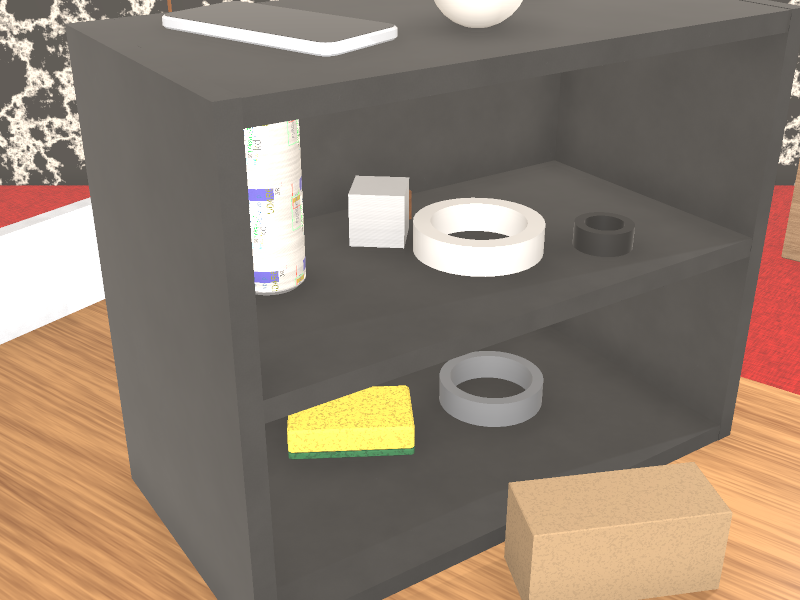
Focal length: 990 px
**Which is farther from the spot the photo was taken from, the point at <213, 286> or the cube located at <378, 211>?**
The cube located at <378, 211>

**What is the depth value of the box located at <616, 534>?**
About 0.681 m

**For this image, determine the depth of the phone located at <281, 27>.**
About 0.624 m

**From where this photo was taken, how far away is the point at <236, 487>?**
About 0.614 m

**Figure out whether the point at <350, 464> or the point at <559, 502> is nearer the camera.**
The point at <559, 502>

